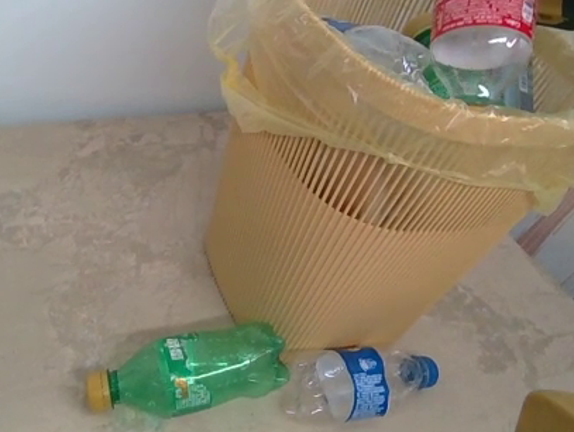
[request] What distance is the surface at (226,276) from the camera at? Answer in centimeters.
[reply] 51.9 cm
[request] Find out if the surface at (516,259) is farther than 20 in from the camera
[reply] yes
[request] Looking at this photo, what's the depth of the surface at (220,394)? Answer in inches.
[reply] 16.8 in
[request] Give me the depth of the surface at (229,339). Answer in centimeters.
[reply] 45.0 cm
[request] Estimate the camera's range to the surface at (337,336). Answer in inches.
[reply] 19.3 in
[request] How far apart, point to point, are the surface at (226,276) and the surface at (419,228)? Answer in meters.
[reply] 0.203 m
